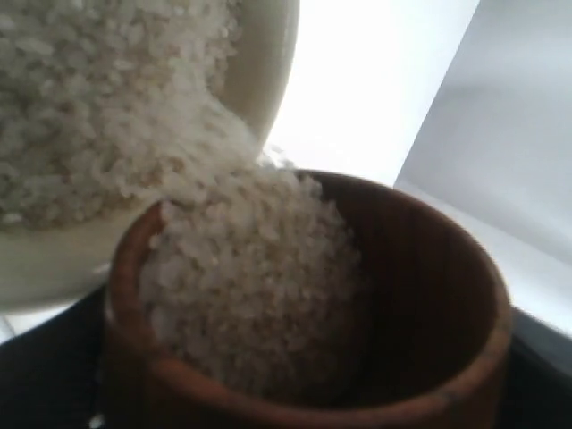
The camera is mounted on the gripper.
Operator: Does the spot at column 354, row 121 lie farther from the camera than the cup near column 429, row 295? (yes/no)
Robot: Yes
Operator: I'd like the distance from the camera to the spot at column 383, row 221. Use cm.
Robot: 11 centimetres or so.
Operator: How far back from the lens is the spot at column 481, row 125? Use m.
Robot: Looks like 0.52 metres.
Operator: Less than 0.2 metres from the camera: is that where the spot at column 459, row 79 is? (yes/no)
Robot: No
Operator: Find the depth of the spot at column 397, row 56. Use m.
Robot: 0.34 metres.
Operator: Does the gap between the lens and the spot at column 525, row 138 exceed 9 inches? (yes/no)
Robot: Yes
